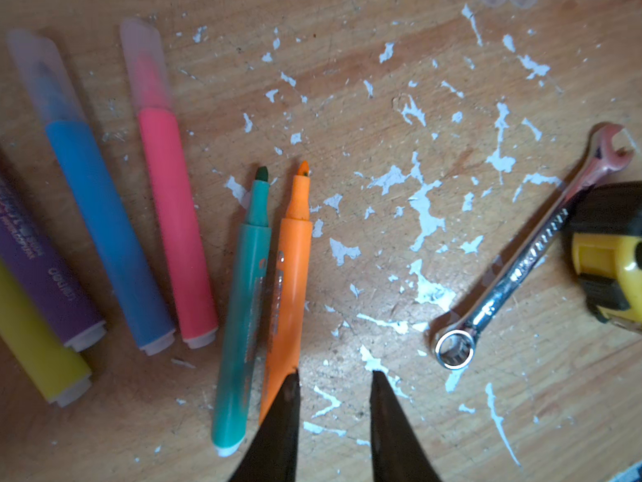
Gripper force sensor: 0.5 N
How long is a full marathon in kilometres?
About 42.2 kilometres
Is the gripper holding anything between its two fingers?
No, the gripper's fingers are apart with nothing between them.
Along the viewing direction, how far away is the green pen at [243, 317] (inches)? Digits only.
5.1
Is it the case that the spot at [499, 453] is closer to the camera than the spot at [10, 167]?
No
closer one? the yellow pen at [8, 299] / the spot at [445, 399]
yellow pen at [8, 299]
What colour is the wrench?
Shiny silver
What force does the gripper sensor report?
0.5 N
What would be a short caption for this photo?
Tools and markers on a worn table
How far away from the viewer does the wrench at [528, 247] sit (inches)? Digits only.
5.8
